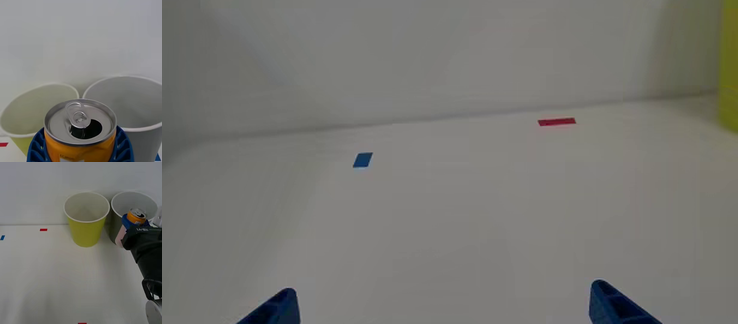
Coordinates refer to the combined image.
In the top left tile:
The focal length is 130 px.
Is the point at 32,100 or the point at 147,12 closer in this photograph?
the point at 147,12

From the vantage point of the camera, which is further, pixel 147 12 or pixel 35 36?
pixel 35 36

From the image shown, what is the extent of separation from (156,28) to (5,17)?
388 mm

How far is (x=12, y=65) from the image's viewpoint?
1.329ft

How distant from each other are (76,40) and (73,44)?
0.044 feet

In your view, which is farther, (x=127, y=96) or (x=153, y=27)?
(x=127, y=96)

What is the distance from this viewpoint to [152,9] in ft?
1.027

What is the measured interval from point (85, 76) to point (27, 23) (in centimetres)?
21.8

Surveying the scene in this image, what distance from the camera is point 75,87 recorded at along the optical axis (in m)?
0.433

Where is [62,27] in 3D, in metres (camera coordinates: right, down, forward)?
(-0.048, -0.140, 0.346)

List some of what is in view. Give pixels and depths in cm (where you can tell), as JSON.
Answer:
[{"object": "gray bin", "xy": [135, 114], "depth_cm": 42.0}, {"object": "light green bin", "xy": [23, 118], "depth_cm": 40.0}, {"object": "can", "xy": [81, 141]}]

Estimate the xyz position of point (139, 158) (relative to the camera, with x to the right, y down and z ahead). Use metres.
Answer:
(0.131, 0.174, 0.293)

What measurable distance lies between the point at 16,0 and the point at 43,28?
92 millimetres

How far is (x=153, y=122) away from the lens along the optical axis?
369 mm

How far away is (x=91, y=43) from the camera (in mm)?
361

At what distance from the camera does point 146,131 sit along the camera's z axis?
226mm

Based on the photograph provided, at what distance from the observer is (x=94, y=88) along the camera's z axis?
38.2 cm

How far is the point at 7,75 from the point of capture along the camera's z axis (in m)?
0.422
